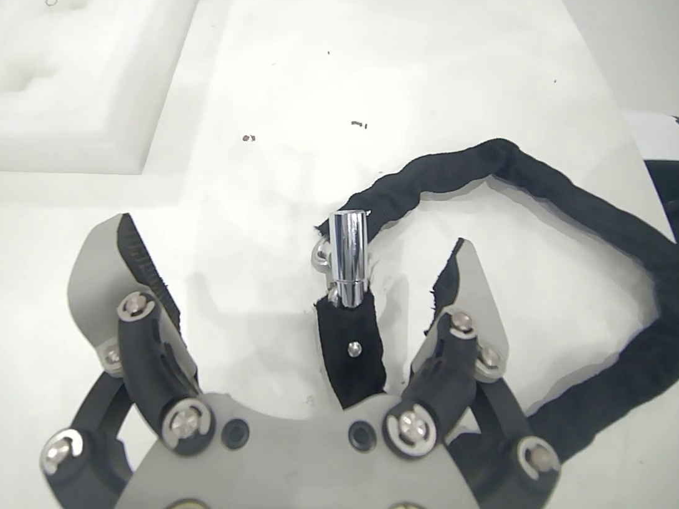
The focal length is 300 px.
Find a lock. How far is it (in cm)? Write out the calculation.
Location: (349, 257)
Opposite edges: (339, 210), (341, 305)
Size in pixels = √((341 - 339)² + (305 - 210)²) = 95 px
Physical size ≈ 4.5 cm
Depth = focal length · physical size / size in pixels = 300 · 4.5 / 95 = 14.2 cm
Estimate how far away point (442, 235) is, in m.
0.179
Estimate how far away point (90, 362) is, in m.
0.158
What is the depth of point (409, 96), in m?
0.222
